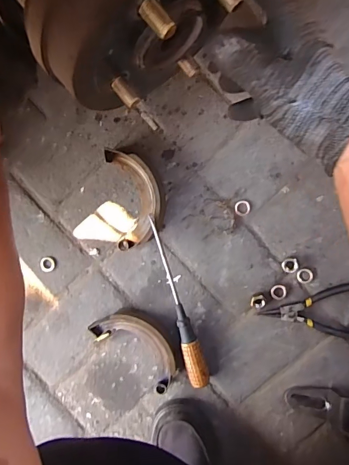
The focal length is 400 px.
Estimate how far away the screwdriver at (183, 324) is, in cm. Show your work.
Opposite edges: (152, 216), (201, 388)
Real span across the line of sight ≈ 25.3 cm
Span in the image = √((201 - 152)² + (388 - 216)²) = 179 px
Distance from the camera = focal length · real span / span in the image = 400 · 25.3 / 179 = 56.5 cm
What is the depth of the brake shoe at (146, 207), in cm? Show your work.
Opposite edges: (114, 149), (136, 245)
Real span across the line of sight ≈ 13.6 cm
Span in the image = √((136 - 114)² + (245 - 149)²) = 98 px
Distance from the camera = focal length · real span / span in the image = 400 · 13.6 / 98 = 55.5 cm
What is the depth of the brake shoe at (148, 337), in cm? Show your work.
Opposite edges: (97, 319), (172, 381)
Real span across the line of sight ≈ 14.1 cm
Span in the image = √((172 - 97)² + (381 - 319)²) = 97 px
Distance from the camera = focal length · real span / span in the image = 400 · 14.1 / 97 = 58.1 cm
